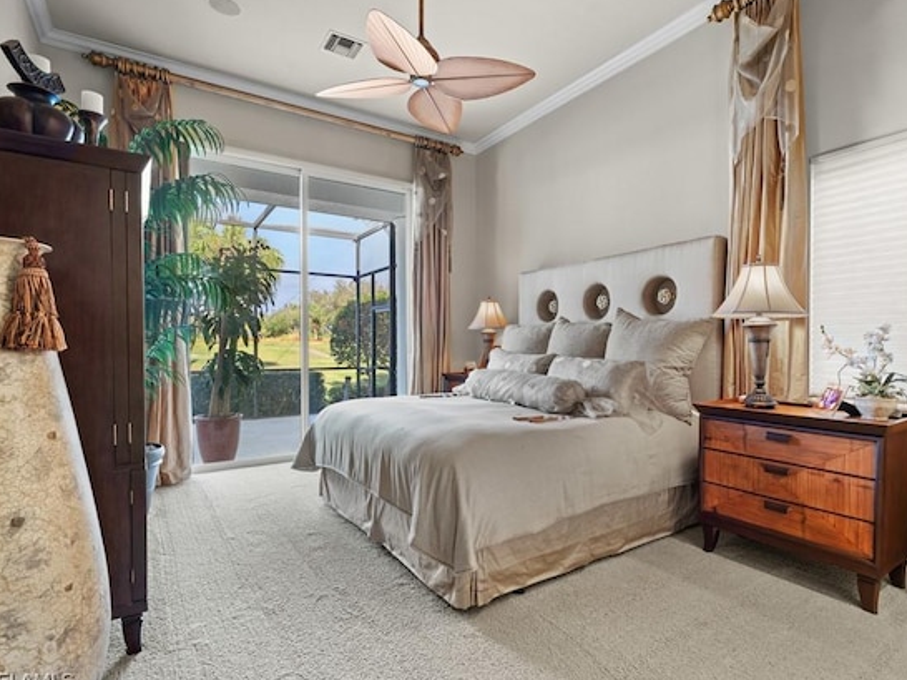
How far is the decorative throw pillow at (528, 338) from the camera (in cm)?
377.9
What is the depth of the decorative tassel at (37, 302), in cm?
126.0
